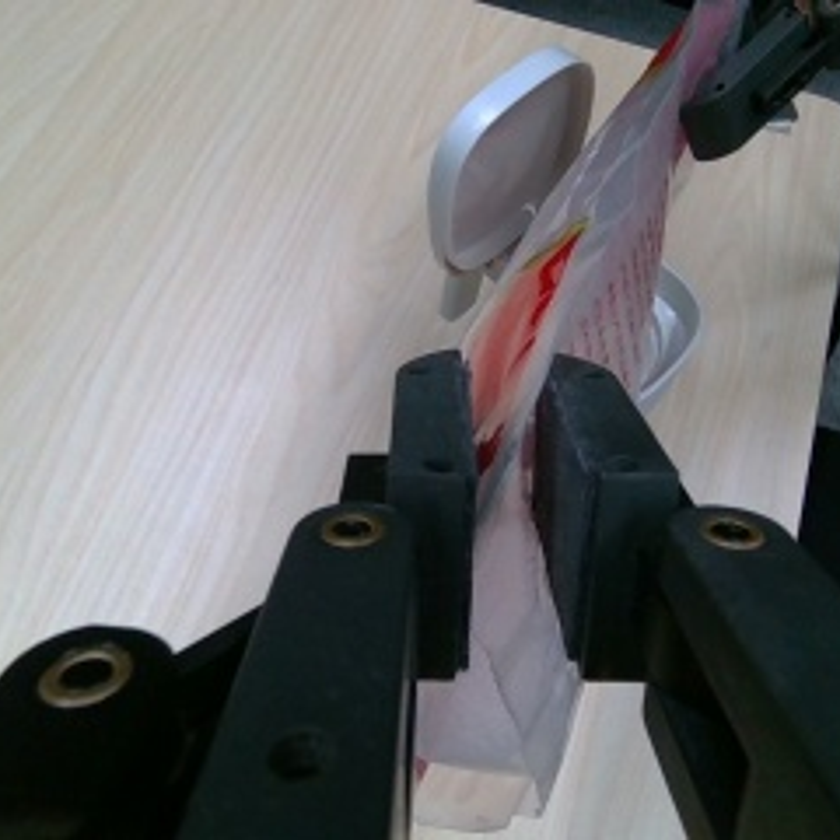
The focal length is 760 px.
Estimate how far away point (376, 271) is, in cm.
42.5
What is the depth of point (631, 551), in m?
0.08
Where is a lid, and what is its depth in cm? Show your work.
Position in the image: (516, 131)
Edge pixels: (435, 253), (572, 53)
Size in pixels = sqrt((572 - 435)**2 + (253 - 53)**2) = 242 px
Real size ~ 8.0 cm
Distance = focal length * real size / size in pixels = 760 * 8.0 / 242 = 25.1 cm
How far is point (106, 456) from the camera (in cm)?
37.6
